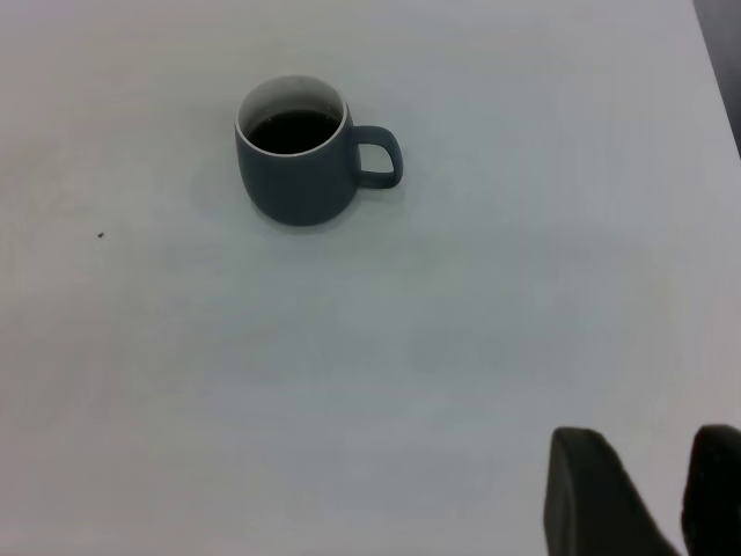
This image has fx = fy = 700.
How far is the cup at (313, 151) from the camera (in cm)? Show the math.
True size ~ 11.5 cm
Edges: (276, 79), (344, 209)
Size in the image = sqrt((344 - 276)**2 + (209 - 79)**2) = 147 px
Distance from the camera = focal length * true size / size in the image = 700 * 11.5 / 147 = 54.8 cm
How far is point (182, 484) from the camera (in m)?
0.480
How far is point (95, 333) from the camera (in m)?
0.538
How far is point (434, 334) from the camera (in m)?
0.538
